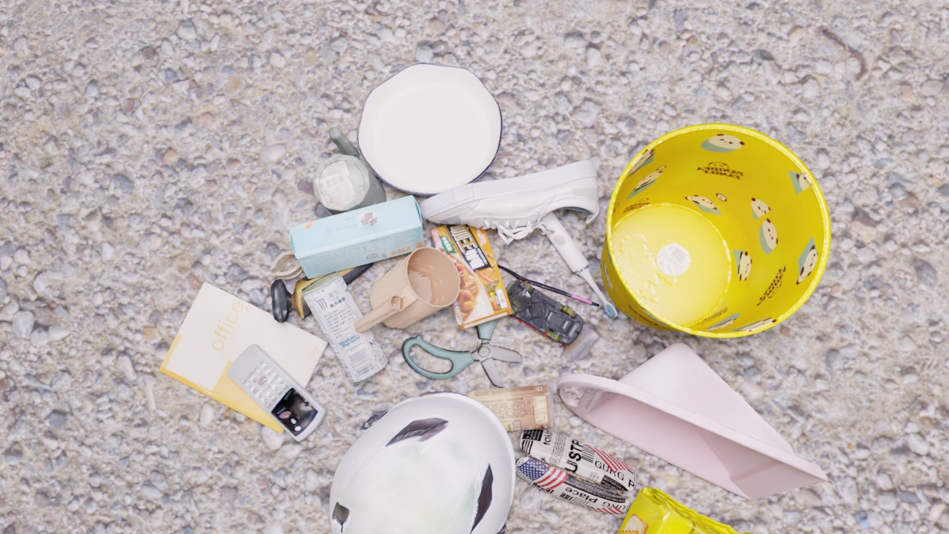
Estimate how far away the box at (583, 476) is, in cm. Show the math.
Edge pixels: (520, 441), (635, 487)
True size ≈ 16.3 cm
Apparent size = √((635 - 520)² + (487 - 441)²) = 124 px
Focal length ≈ 680 px
Distance = focal length × true size / apparent size = 680 × 16.3 / 124 = 89.4 cm
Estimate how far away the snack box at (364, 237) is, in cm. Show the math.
Edge pixels: (294, 254), (422, 221)
True size ≈ 17.9 cm
Apparent size = √((422 - 294)² + (254 - 221)²) = 132 px
Distance = focal length × true size / apparent size = 680 × 17.9 / 132 = 92.2 cm
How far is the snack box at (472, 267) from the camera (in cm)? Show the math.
Edge pixels: (457, 225), (486, 322)
True size ≈ 14.1 cm
Apparent size = √((486 - 457)² + (322 - 225)²) = 101 px
Distance = focal length × true size / apparent size = 680 × 14.1 / 101 = 94.9 cm
